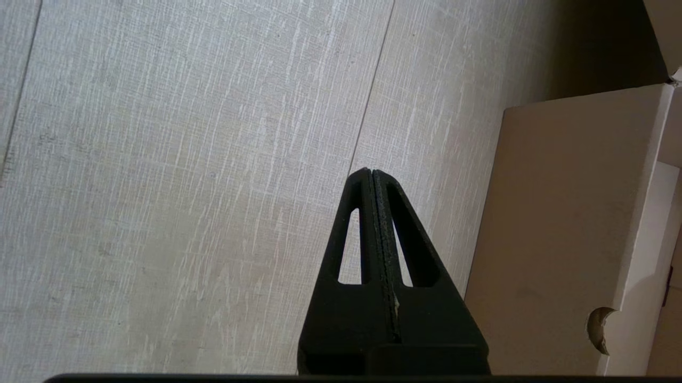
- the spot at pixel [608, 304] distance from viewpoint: 203 millimeters
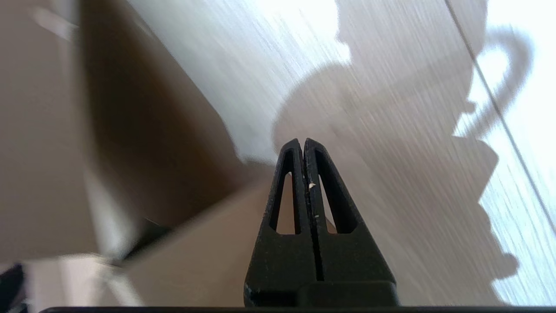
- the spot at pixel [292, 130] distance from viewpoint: 189 millimeters
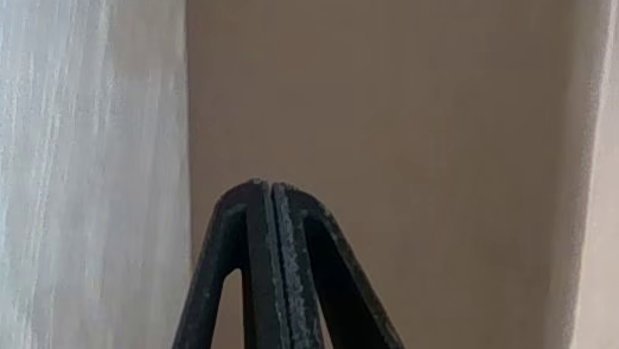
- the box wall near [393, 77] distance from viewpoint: 188 millimeters
